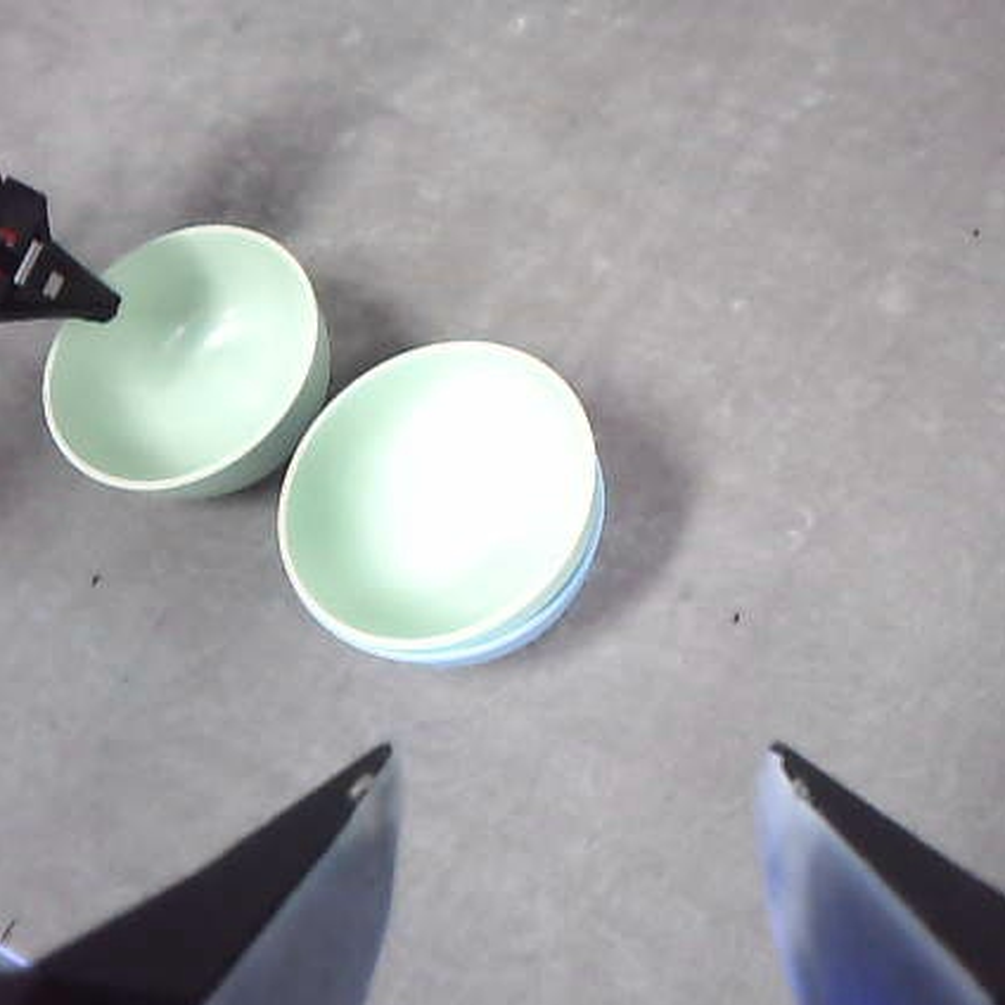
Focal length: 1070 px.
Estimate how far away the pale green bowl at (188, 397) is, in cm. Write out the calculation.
Real size ≈ 13.7 cm
Edge pixels: (103, 482), (286, 252)
Apparent size = sqrt((286 - 103)^2 + (482 - 252)^2) = 294 px
Distance = focal length * real size / apparent size = 1070 * 13.7 / 294 = 49.9 cm
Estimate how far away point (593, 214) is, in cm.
56.8
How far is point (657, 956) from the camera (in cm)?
41.1
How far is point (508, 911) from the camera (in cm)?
42.4
